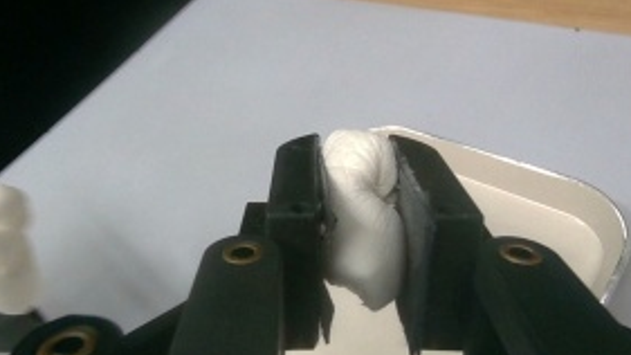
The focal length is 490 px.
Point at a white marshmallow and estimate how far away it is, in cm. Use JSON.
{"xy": [367, 234], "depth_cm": 8.6}
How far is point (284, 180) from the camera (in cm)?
8.7
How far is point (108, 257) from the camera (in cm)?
33.4
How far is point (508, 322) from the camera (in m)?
0.060
